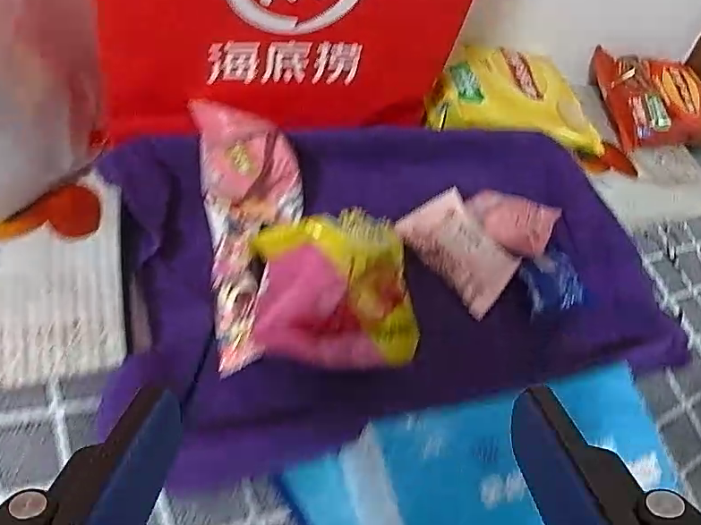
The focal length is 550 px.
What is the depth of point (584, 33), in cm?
52.0
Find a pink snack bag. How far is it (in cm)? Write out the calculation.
Location: (442, 232)
Opposite edges: (421, 205), (500, 294)
Size in the image = sqrt((500 - 421)**2 + (294 - 205)**2) = 119 px
Physical size ~ 7.8 cm
Depth = focal length * physical size / size in the image = 550 * 7.8 / 119 = 36.1 cm
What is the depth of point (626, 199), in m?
0.457
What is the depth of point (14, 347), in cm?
26.6
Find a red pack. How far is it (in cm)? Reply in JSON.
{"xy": [656, 103], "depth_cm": 51.4}
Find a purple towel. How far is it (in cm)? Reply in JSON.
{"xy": [343, 172], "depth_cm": 38.4}
